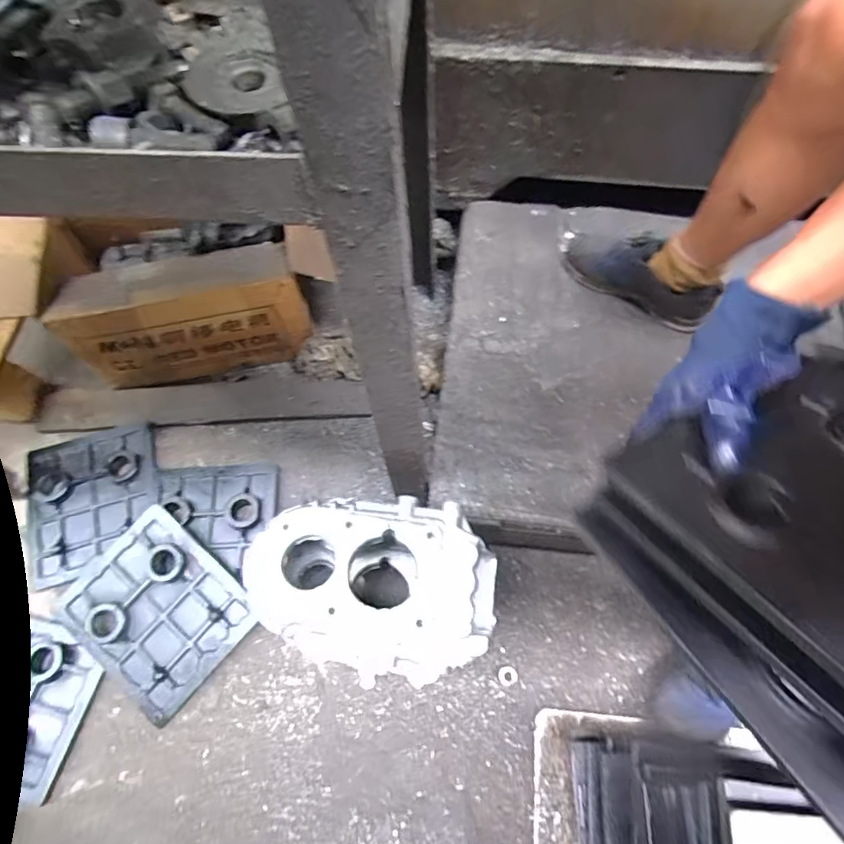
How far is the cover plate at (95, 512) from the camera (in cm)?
88.1
